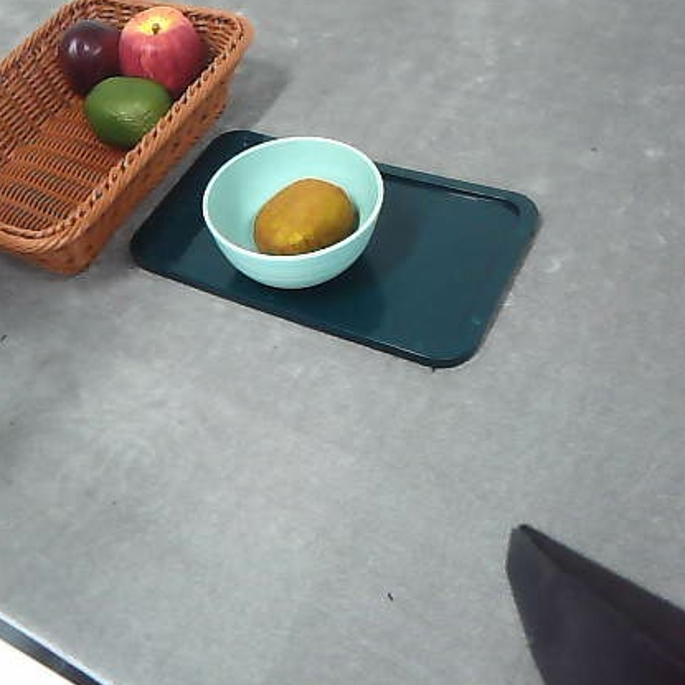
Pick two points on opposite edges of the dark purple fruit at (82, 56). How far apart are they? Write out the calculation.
Actual size ≈ 5.8 cm
Edges: (62, 70), (119, 33)
Size in the image = √((119 − 62)² + (70 − 33)²) = 68 px
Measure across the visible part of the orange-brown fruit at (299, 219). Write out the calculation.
Actual size ≈ 7.0 cm
Edges: (254, 243), (347, 196)
Size in the image = √((347 − 254)² + (243 − 196)²) = 104 px
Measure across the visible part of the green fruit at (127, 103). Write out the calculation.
Actual size ≈ 6.2 cm
Edges: (96, 135), (151, 80)
Size in the image = √((151 − 96)² + (135 − 80)²) = 78 px
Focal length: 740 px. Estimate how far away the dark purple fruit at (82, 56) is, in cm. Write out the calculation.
Depth = focal length × actual size / size in the image = 740 × 5.8 / 68 = 63.1 cm
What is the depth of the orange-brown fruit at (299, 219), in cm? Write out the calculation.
Depth = focal length × actual size / size in the image = 740 × 7.0 / 104 = 49.8 cm
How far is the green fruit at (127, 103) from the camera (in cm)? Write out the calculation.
Depth = focal length × actual size / size in the image = 740 × 6.2 / 78 = 58.8 cm
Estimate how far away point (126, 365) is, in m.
0.504
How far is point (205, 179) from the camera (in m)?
0.604
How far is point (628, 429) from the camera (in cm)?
42.4
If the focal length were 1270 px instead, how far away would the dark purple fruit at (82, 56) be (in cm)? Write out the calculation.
Depth = focal length × actual size / size in the image = 1270 × 5.8 / 68 = 108.3 cm
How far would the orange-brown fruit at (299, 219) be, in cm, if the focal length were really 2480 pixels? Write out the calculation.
Depth = focal length × actual size / size in the image = 2480 × 7.0 / 104 = 166.9 cm
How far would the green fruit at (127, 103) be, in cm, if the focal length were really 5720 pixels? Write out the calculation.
Depth = focal length × actual size / size in the image = 5720 × 6.2 / 78 = 454.7 cm
